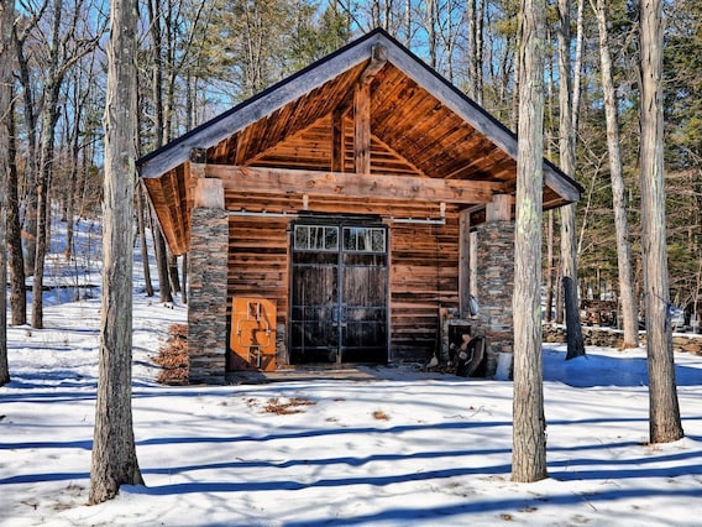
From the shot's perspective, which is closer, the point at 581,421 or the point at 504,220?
the point at 581,421

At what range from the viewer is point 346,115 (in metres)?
10.6

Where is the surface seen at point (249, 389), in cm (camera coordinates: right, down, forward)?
(-149, 183, 760)

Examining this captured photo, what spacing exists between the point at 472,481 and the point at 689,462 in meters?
2.04

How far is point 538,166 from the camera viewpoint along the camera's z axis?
436 centimetres

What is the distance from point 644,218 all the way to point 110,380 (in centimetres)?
529

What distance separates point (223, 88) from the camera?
2526 cm

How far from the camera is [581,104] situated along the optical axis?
942 inches

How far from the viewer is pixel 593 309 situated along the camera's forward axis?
86.3 ft

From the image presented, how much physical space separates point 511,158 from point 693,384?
603 centimetres

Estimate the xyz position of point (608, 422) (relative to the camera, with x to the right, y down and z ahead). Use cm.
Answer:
(298, 184, 598)

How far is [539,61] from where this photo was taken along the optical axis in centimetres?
437

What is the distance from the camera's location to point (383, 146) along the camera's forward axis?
11283mm

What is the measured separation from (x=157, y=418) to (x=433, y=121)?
6779 mm

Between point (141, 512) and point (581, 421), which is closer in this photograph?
point (141, 512)

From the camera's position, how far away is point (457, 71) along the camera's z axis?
2403cm

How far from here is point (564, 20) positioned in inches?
526

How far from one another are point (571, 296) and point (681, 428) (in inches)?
302

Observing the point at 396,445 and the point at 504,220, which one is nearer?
the point at 396,445

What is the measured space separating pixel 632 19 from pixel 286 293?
19.6m

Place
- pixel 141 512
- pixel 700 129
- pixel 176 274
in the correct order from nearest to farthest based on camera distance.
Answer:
1. pixel 141 512
2. pixel 700 129
3. pixel 176 274

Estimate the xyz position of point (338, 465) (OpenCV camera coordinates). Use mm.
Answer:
(-118, 1845, 4740)

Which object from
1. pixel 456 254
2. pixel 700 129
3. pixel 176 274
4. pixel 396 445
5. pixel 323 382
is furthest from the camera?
pixel 176 274
